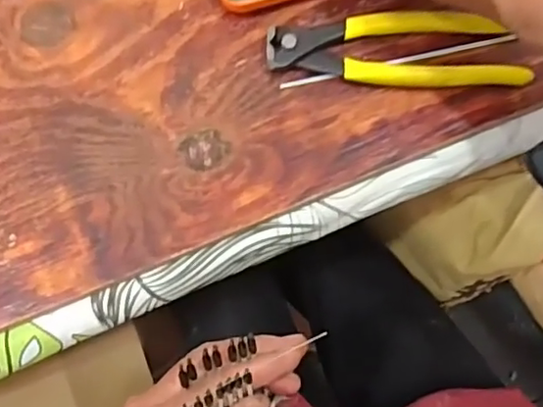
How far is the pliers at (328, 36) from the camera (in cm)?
38.4
